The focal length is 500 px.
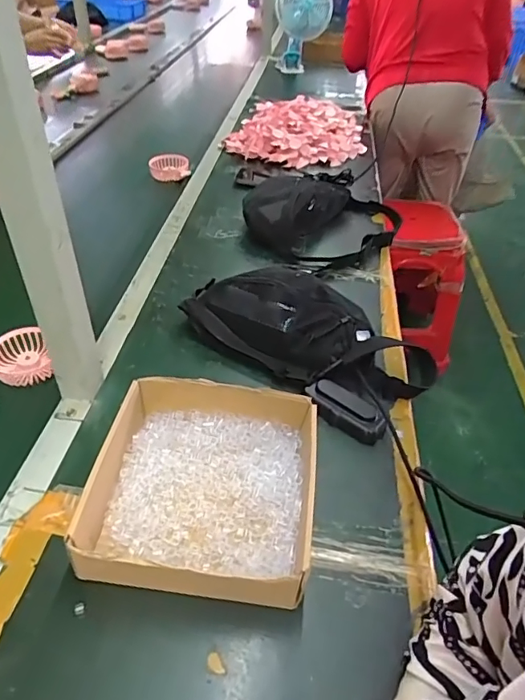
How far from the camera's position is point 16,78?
0.39 m

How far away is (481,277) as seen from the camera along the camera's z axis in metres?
2.02

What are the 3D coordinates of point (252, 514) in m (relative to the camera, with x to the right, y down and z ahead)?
(-0.010, 0.165, 0.498)

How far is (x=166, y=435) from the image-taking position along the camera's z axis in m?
0.56

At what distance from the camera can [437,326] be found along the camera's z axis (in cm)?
154.2

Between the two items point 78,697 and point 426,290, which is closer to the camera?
point 78,697

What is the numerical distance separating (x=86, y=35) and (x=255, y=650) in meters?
2.11

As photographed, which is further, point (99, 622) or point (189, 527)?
point (189, 527)

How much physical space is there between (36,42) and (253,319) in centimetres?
140.6

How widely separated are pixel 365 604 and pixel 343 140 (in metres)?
1.12

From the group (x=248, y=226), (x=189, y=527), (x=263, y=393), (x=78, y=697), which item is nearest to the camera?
(x=78, y=697)

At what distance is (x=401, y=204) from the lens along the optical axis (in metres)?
1.44

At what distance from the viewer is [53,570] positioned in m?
0.46

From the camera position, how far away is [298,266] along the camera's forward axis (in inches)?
33.80

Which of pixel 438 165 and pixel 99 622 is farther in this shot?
pixel 438 165

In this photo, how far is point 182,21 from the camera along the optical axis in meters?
2.36

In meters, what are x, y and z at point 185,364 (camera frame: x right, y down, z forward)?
(-0.105, 0.019, 0.673)

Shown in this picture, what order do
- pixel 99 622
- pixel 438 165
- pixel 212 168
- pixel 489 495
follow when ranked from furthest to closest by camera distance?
pixel 438 165
pixel 489 495
pixel 212 168
pixel 99 622

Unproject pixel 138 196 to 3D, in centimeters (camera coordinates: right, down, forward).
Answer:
(-44.1, -54.7, 176.7)

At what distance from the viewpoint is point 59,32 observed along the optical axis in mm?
1543

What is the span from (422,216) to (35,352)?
1163 millimetres

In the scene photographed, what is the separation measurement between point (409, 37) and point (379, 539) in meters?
1.30

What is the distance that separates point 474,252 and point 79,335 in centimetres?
187.5
